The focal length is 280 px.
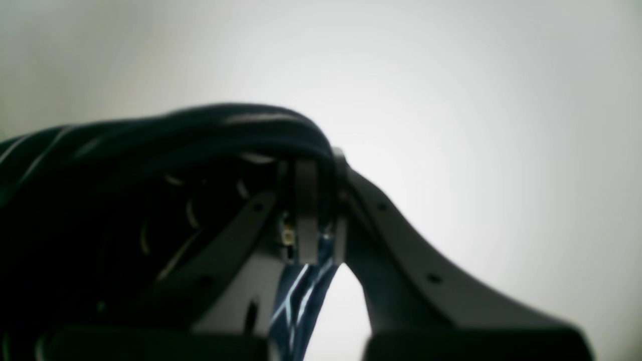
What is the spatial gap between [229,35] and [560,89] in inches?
20.52

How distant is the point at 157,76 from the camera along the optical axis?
440mm

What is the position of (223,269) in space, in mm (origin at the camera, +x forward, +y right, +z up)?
(62, -22, -20)

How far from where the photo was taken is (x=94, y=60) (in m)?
0.428

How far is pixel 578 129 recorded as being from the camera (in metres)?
0.450

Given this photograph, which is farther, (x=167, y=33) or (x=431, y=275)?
(x=167, y=33)

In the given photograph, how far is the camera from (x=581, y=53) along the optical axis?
409mm

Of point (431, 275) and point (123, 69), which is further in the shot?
point (123, 69)

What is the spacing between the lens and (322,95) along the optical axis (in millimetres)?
452

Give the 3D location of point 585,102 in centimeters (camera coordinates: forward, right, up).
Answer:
(43.3, 42.1, 12.6)

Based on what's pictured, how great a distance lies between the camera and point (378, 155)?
0.484m

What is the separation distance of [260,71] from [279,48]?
0.047m

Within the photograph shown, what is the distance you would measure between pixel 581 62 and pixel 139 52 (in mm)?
678

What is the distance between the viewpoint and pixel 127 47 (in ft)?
1.379

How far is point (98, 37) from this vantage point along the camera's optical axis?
1.356 ft

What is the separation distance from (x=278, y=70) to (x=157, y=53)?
18.8 centimetres

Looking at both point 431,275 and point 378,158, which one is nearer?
point 431,275

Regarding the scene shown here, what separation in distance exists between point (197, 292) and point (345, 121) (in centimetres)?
43.4

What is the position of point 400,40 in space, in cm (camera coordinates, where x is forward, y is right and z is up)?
(41.9, 12.0, 21.4)

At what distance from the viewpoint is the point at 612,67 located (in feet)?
1.351

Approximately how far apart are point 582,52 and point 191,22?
0.589 metres
